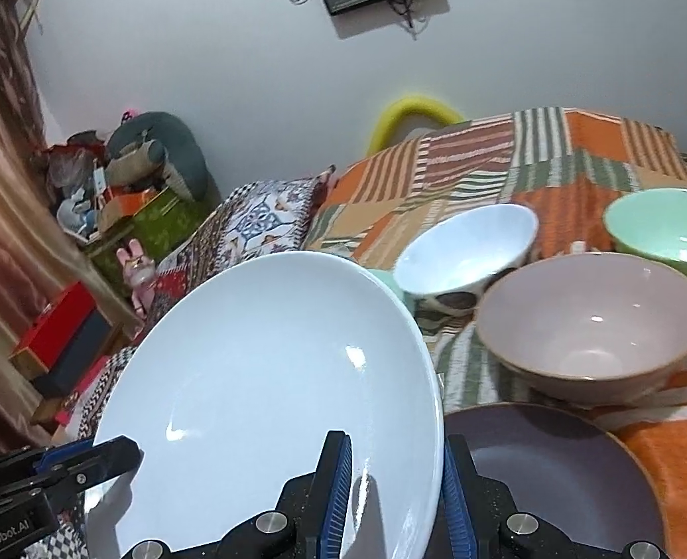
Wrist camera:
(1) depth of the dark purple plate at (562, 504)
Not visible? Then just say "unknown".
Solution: 16.8 cm.
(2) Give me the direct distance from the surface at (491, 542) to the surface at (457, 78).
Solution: 158.7 cm or so.
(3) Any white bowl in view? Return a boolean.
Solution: true
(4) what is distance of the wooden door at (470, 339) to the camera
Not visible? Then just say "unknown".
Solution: unknown
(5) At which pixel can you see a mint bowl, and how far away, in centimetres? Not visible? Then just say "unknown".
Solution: (678, 232), 29.7 cm
